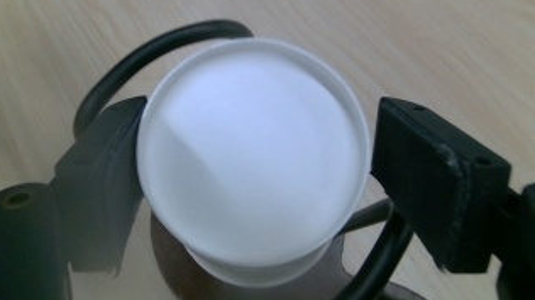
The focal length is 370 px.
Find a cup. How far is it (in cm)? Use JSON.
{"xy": [253, 153], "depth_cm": 9.3}
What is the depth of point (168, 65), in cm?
26.0
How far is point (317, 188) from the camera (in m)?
0.09
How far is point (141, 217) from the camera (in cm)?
21.9
